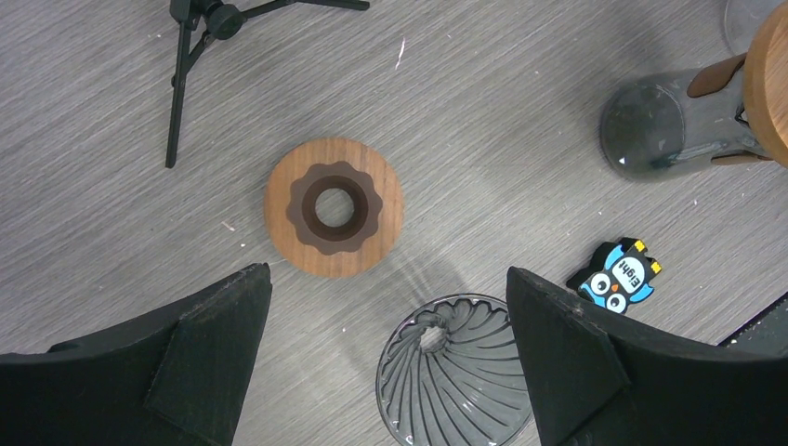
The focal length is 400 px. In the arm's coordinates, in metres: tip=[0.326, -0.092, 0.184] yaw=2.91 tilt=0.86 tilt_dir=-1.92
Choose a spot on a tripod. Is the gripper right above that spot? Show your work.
Tripod: at (225, 19)
Going straight down, the gripper lands at: (364, 246)
Offset right in the image ~ -0.085 m
Offset up in the image ~ 0.139 m
Image right, in the arm's axes = (cos(yaw), sin(yaw)) = (cos(2.91), sin(2.91)) = (-0.973, 0.230)
Image up, in the arm's axes = (-sin(yaw), cos(yaw)) = (-0.230, -0.973)
Move = offset right * image right + offset up * image up = -0.085 * (-0.973, 0.230) + 0.139 * (-0.230, -0.973) = (0.051, -0.155) m
New position = tip + move = (0.326, -0.092) + (0.051, -0.155) = (0.377, -0.247) m
Distance to move = sqrt(0.051**2 + (-0.155)**2) = 0.163 m
Lined up (within 0.02 m)? 0.163 >= 0.02, so no
